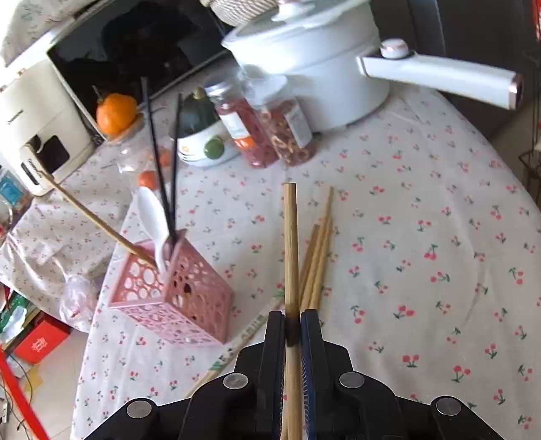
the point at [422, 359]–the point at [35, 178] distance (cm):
77.5
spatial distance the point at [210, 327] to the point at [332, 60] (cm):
34.9
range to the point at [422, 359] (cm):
20.7
